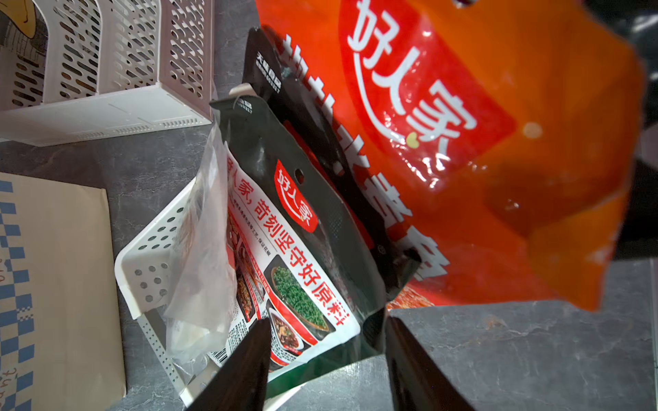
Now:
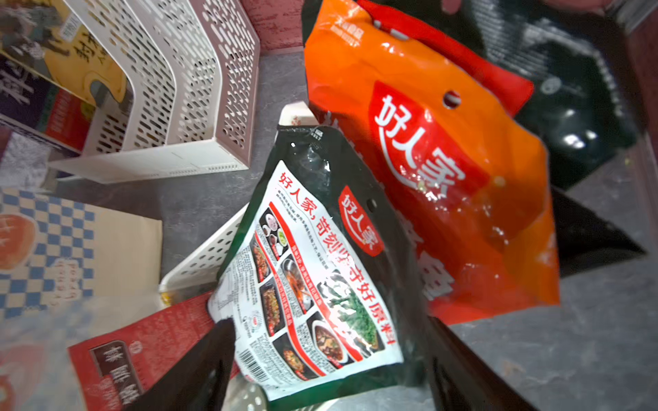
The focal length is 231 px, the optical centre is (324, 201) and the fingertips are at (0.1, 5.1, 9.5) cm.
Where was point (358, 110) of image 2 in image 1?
[325, 28]
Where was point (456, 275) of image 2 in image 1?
[452, 257]
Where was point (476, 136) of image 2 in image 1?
[503, 54]
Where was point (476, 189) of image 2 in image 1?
[492, 144]
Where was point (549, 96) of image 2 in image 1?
out of view
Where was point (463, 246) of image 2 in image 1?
[464, 223]
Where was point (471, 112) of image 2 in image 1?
[501, 9]
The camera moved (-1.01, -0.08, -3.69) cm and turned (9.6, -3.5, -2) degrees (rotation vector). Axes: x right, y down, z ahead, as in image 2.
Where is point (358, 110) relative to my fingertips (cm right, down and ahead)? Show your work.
Same point in image 1: (325, 28)
Lens distortion: small
With the camera's turn undone = (325, 28) rotated by (-9.6, 3.5, 2) degrees = (343, 82)
Shift in y = 82 - 110 = -28 px
Pixels from centre = 82 - 201 = -119 px
Depth = (focal length * move down - pixels from centre * move ahead) / shift = (231 * (-0.08) - (-119) * (-3.69)) / (-28) = (-18.48 - 439.11) / (-28) = -457.59 / (-28) = 16.3 cm
Right of the camera: about 2.4 cm
Down from the camera: about -6.1 cm
From the fingertips = (right, down, depth) - fingertips = (2.4, -6.1, 16.3) - (0.1, 5.1, 9.5) = (2.3, -11.2, 6.8) cm
Is that point where the fingertips would close? no
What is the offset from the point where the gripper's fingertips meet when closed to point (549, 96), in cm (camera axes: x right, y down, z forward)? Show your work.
Same point in image 1: out of view, so can't triangulate
Depth by eye: about 11.8 cm
Right of the camera: about 11.5 cm
Down from the camera: about -5.0 cm
From the fingertips = (right, down, depth) - fingertips = (11.5, -5.0, 11.8) - (0.1, 5.1, 9.5) = (11.4, -10.1, 2.3) cm
Is that point where the fingertips would close? no
